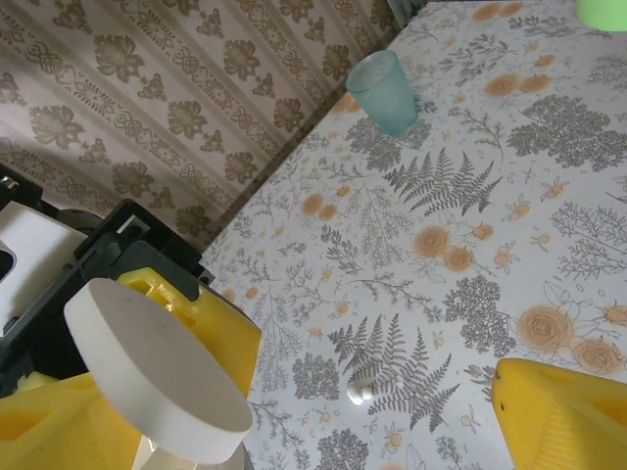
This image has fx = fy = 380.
How far back from the lens is the spot at pixel column 232, row 202?
1. 4.875m 2. 0.780m 3. 2.647m 4. 1.437m
2
Give me the range from the camera to the spot at pixel column 139, row 130.
1. 0.296m 2. 1.370m 3. 2.949m 4. 0.637m
4
Depth of the spot at pixel column 589, row 276 from the viewer?
1. 0.151m 2. 0.329m
2
Tell me the distance between the spot at pixel column 137, row 58 and the spot at pixel column 139, row 130.
1. 0.112m 2. 0.396m 3. 0.742m 4. 0.211m
1
The spot at pixel column 361, row 258 and the spot at pixel column 246, row 48: which one is nearer to the camera?
1. the spot at pixel column 361, row 258 2. the spot at pixel column 246, row 48
1
1m: is the spot at pixel column 137, row 58 farther than that from the camera?
1. No 2. Yes
1
If I'm looking through this camera, how far away is the spot at pixel column 220, row 194?
1. 0.760m 2. 0.336m 3. 1.143m 4. 0.506m
1
What's the length of the vector from the spot at pixel column 589, row 276 to the spot at pixel column 232, row 202?
1. 2.548m 2. 1.254m 3. 0.304m 4. 0.617m
4
